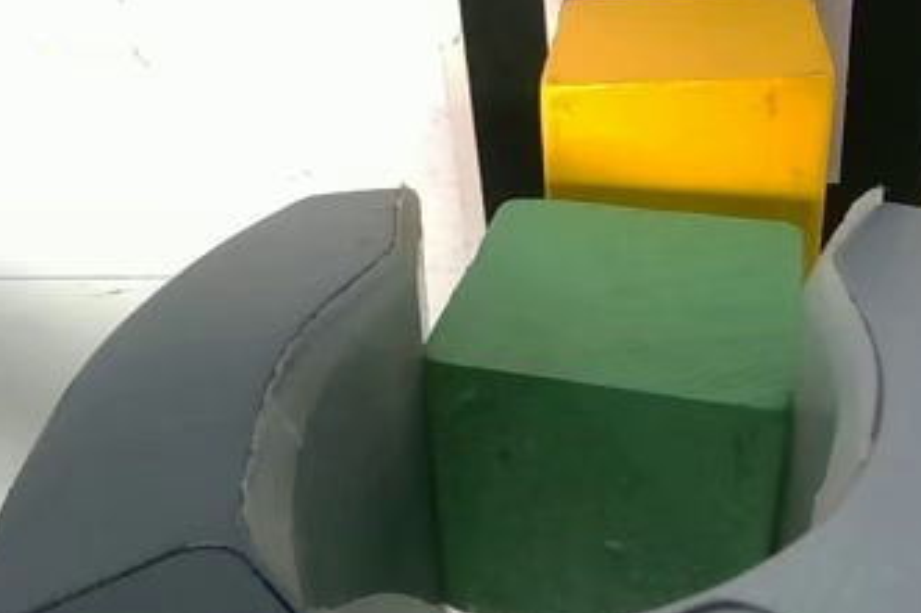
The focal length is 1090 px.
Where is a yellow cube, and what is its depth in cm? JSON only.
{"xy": [689, 104], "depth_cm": 15.1}
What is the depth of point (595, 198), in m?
0.161
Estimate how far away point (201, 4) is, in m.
0.243
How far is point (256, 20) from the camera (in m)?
0.242
